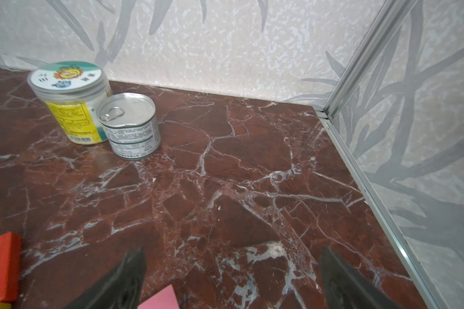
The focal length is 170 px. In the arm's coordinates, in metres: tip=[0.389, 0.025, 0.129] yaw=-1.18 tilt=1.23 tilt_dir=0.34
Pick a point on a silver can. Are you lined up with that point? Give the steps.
Silver can: at (126, 114)
Spot straight below the gripper: (216, 292)
Offset right in the image ≈ -0.142 m
Offset up in the image ≈ 0.174 m
Image right, in the arm's axes = (cos(yaw), sin(yaw)) = (cos(-1.18), sin(-1.18)) = (0.381, -0.925)
Image up, in the arm's axes = (-sin(yaw), cos(yaw)) = (0.925, 0.381)
Move = offset right × image right + offset up × image up = -0.142 × (0.381, -0.925) + 0.174 × (0.925, 0.381) = (0.107, 0.198) m
Goal = tip + move = (0.389, 0.025) + (0.107, 0.198) = (0.496, 0.223) m
Distance to move = √(0.107² + 0.198²) = 0.225 m
Lined up (within 0.02 m)? 0.225 ≥ 0.02, so no
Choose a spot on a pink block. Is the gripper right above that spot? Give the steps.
Pink block: at (163, 299)
Spot straight below the gripper: (216, 292)
Offset right in the image ≈ -0.050 m
Offset up in the image ≈ -0.008 m
Image right, in the arm's axes = (cos(yaw), sin(yaw)) = (cos(-1.18), sin(-1.18)) = (0.381, -0.925)
Image up, in the arm's axes = (-sin(yaw), cos(yaw)) = (0.925, 0.381)
Move = offset right × image right + offset up × image up = -0.050 × (0.381, -0.925) + (-0.008) × (0.925, 0.381) = (-0.026, 0.043) m
Goal = tip + move = (0.389, 0.025) + (-0.026, 0.043) = (0.363, 0.068) m
Distance to move = √((-0.026)² + 0.043²) = 0.050 m
Lined up (within 0.02 m)? 0.050 ≥ 0.02, so no
